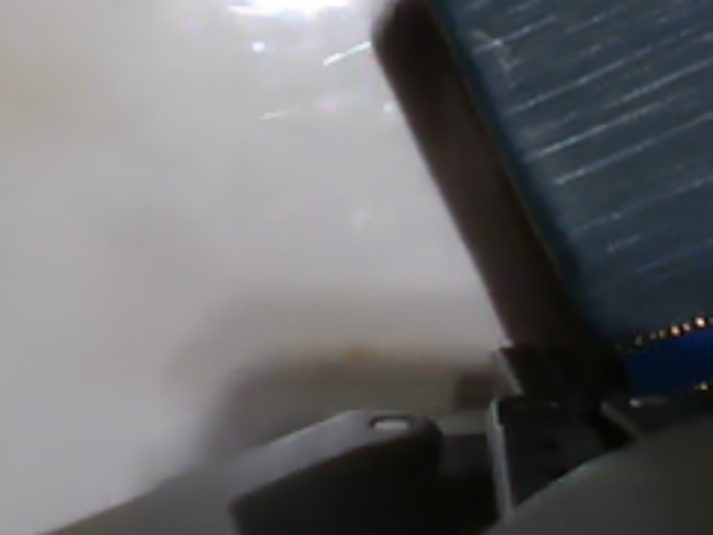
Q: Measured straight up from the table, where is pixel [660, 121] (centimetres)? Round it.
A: 8 centimeters
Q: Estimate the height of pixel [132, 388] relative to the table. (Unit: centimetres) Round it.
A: 0 centimeters
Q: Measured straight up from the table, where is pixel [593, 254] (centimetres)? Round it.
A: 9 centimeters
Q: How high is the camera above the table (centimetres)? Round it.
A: 27 centimeters
